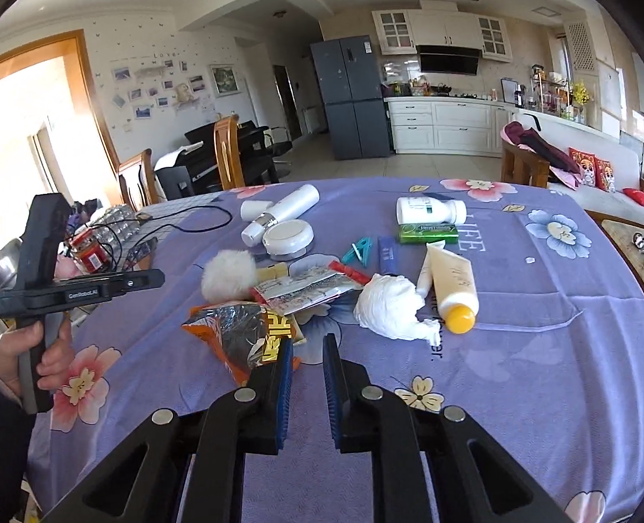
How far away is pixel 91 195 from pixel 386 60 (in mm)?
4076

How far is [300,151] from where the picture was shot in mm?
4410

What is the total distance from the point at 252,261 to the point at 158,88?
268.4 cm

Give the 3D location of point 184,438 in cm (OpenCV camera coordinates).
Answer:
(-3.9, 5.1, 5.7)

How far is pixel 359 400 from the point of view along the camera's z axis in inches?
2.90

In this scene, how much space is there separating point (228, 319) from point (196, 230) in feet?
1.19

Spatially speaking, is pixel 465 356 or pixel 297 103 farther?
pixel 297 103

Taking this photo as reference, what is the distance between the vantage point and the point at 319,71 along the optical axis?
285.4 centimetres

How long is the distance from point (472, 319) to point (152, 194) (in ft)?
4.61

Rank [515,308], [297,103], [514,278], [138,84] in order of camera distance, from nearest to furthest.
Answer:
[515,308]
[514,278]
[138,84]
[297,103]

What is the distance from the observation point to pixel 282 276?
0.30 metres

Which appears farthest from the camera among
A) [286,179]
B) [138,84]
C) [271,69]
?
[271,69]

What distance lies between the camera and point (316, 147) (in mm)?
4403

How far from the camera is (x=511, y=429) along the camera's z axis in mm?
128

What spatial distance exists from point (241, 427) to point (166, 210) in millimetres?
810

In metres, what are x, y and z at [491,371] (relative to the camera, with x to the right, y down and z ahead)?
(0.140, 0.086, 0.172)

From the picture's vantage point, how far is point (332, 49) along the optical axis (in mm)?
2629

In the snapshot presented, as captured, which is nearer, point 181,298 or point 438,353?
point 438,353

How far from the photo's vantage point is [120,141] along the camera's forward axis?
155.6cm

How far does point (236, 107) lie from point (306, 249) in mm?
3546

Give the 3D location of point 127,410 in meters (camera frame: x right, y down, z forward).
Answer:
(-0.196, 0.149, 0.185)

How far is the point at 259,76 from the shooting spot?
342.7 cm

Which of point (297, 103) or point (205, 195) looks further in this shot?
point (297, 103)
